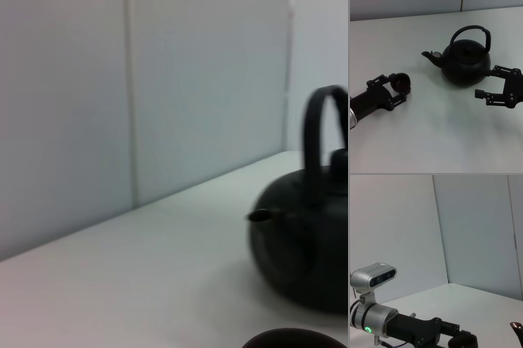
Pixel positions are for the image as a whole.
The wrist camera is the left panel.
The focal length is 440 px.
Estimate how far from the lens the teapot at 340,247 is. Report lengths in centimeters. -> 27.9 cm
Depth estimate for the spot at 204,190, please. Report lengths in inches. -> 24.4 in
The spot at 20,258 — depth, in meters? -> 0.428 m
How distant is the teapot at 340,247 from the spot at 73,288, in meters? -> 0.213 m
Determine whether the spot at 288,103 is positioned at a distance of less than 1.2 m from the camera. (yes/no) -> yes
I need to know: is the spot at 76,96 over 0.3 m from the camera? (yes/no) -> yes
